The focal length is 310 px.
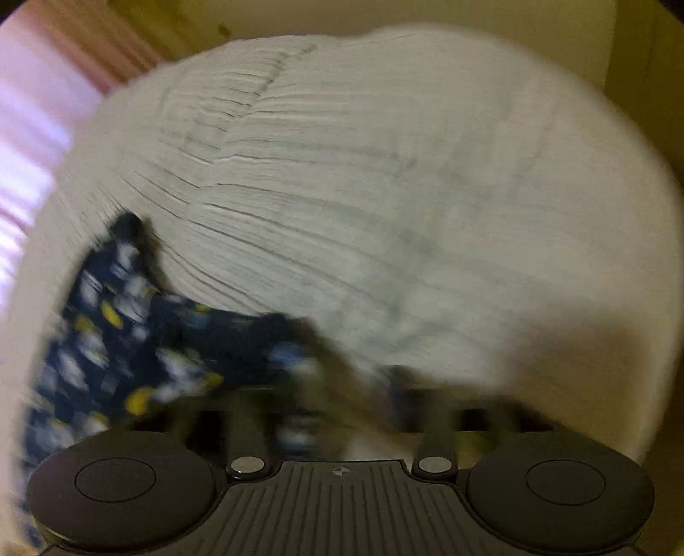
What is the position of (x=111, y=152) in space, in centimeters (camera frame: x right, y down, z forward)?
(-44.9, -30.1, 47.4)

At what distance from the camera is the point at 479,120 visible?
193 mm

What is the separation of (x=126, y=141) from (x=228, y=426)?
62.9 centimetres

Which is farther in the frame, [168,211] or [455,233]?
[168,211]

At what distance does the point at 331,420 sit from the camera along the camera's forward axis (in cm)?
17.2

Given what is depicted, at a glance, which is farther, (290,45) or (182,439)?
(290,45)

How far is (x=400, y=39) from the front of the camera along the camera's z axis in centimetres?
26.5

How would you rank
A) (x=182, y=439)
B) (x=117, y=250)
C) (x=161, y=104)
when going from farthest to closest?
(x=161, y=104)
(x=117, y=250)
(x=182, y=439)

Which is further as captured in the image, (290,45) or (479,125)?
(290,45)

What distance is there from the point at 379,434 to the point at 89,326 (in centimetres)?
34.2

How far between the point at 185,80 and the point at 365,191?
1.711ft

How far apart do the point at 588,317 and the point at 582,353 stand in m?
0.020

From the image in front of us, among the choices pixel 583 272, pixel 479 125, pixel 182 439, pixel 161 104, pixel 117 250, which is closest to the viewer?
pixel 182 439

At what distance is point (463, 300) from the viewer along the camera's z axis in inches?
6.36

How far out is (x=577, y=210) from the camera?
14.8cm

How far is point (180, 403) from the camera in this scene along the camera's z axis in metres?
0.081

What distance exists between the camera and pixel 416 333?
0.166 metres

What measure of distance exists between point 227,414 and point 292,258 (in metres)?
0.147

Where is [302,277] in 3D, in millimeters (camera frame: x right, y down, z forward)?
(-22, -16, 205)

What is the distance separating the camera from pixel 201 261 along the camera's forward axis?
0.248 metres

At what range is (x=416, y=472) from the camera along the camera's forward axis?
0.186ft

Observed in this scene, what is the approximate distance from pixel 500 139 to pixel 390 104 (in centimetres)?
9.8

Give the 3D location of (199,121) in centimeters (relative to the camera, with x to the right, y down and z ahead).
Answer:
(-18.0, -23.9, 34.6)
